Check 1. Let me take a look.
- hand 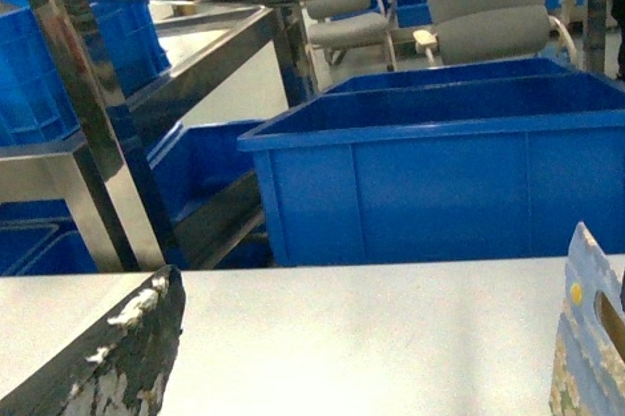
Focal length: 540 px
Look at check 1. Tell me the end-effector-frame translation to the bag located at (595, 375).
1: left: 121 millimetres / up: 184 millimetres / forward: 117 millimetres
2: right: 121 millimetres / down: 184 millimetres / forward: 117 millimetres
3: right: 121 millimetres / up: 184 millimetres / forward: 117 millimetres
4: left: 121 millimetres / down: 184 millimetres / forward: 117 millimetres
2
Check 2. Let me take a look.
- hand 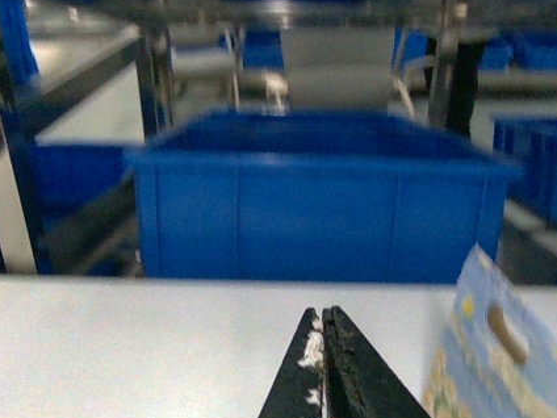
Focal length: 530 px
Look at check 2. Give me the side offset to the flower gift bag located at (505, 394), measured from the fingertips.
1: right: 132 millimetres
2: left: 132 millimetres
1
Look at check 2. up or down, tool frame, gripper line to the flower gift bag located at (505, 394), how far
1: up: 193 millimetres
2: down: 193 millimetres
2
